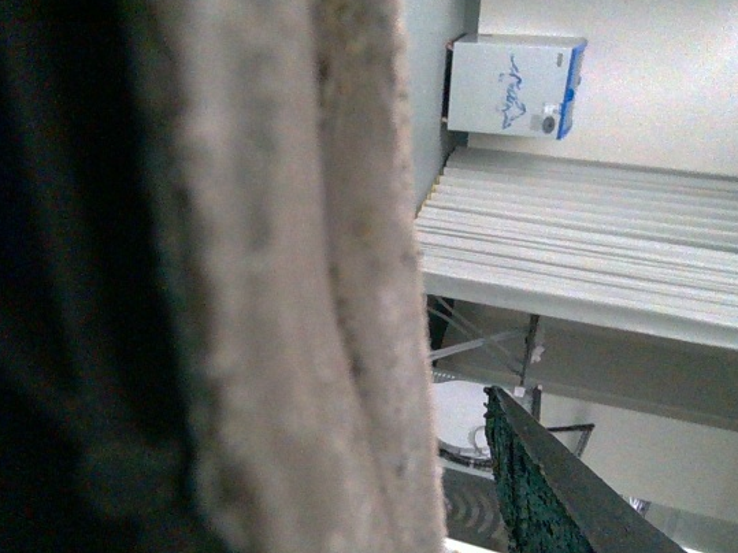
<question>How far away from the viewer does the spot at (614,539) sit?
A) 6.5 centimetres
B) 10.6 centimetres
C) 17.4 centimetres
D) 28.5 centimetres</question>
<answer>A) 6.5 centimetres</answer>
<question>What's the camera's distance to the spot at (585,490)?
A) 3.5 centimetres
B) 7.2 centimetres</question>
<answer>B) 7.2 centimetres</answer>
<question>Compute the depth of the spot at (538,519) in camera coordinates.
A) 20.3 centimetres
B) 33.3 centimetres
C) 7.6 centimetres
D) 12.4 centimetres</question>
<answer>C) 7.6 centimetres</answer>
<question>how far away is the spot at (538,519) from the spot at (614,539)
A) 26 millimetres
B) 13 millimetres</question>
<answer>B) 13 millimetres</answer>
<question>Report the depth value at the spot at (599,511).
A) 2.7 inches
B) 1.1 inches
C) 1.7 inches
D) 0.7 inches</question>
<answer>A) 2.7 inches</answer>
